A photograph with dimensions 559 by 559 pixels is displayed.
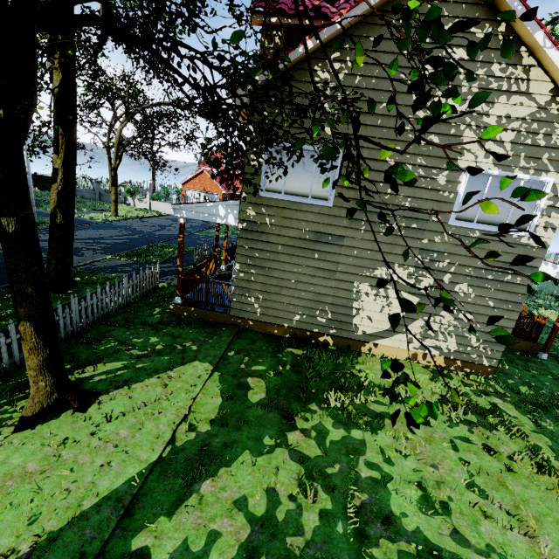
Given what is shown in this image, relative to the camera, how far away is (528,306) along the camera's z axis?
643 inches

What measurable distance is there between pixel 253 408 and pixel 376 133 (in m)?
6.98

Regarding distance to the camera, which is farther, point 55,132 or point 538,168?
point 55,132

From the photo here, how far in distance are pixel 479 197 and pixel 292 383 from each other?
21.5 ft

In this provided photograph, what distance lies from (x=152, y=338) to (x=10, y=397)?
294 centimetres

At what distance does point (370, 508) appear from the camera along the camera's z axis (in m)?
4.19

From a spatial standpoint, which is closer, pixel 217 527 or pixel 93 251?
pixel 217 527

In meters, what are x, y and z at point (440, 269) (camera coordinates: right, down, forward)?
(4.35, -0.27, 7.55)

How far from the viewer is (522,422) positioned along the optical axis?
21.4ft

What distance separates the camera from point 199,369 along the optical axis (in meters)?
6.65

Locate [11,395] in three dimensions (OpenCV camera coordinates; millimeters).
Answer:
(-5043, 2180, 5266)

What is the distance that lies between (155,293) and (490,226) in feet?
35.7

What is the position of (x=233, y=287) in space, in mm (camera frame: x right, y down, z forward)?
(-1404, 254, 8555)

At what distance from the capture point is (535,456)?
5441 mm

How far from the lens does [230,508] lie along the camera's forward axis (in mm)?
3910

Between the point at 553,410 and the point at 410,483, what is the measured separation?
17.6 feet

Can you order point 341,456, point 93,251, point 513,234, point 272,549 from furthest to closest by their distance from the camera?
1. point 93,251
2. point 513,234
3. point 341,456
4. point 272,549

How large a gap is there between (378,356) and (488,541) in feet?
14.9

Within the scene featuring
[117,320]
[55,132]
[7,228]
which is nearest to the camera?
[7,228]

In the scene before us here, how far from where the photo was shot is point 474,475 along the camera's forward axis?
498 cm

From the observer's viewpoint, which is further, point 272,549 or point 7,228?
point 7,228

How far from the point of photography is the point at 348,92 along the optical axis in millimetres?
6703

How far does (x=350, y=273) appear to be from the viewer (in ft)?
26.0
